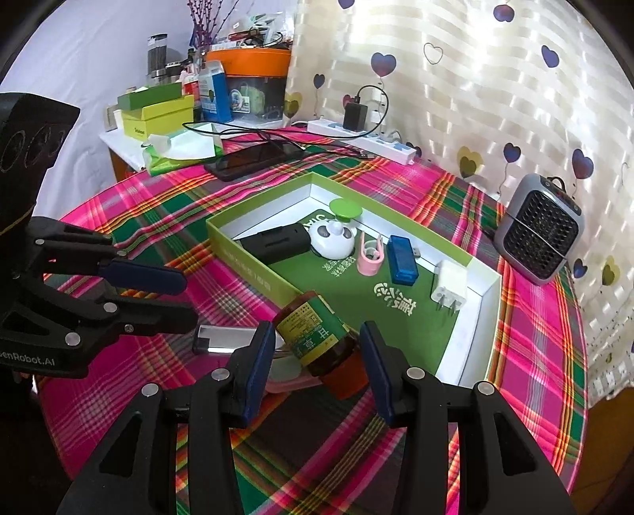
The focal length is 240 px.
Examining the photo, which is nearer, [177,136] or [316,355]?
[316,355]

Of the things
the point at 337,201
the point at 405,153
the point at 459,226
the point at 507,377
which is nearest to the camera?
the point at 507,377

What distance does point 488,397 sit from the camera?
56 mm

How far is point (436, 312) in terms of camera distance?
0.19 m

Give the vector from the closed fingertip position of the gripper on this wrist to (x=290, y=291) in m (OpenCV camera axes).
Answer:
(-0.017, -0.020, 0.026)

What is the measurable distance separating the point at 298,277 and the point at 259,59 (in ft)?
1.81

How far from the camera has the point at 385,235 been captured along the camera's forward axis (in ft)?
0.83

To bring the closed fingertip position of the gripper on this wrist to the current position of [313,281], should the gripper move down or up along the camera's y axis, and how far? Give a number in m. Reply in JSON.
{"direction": "up", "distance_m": 0.024}

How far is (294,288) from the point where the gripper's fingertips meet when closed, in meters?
0.03

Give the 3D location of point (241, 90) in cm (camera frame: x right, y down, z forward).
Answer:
(-19.5, -46.0, 49.8)

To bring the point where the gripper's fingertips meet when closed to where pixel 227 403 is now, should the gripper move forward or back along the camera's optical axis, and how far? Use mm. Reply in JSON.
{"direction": "back", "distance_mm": 64}

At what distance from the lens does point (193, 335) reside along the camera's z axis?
15.4 centimetres

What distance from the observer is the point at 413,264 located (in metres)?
0.21

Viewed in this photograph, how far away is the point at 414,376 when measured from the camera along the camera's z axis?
2.84 inches

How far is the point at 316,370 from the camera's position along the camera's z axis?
0.368 ft

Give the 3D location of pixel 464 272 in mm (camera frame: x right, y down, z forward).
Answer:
(143, 7, 203)

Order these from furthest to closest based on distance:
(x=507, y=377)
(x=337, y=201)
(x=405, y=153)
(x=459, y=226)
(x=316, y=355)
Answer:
1. (x=405, y=153)
2. (x=459, y=226)
3. (x=337, y=201)
4. (x=507, y=377)
5. (x=316, y=355)

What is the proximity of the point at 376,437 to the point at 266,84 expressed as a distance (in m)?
0.68

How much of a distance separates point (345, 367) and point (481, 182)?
21.37 inches

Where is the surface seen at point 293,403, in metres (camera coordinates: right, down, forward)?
(-0.013, 0.085, 0.133)

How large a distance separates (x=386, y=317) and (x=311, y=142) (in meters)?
0.37

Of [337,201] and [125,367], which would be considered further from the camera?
[337,201]

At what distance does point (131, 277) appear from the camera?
117 mm

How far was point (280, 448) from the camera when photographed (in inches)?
4.39

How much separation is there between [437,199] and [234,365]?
0.39 m

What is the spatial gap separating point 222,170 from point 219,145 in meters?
0.08
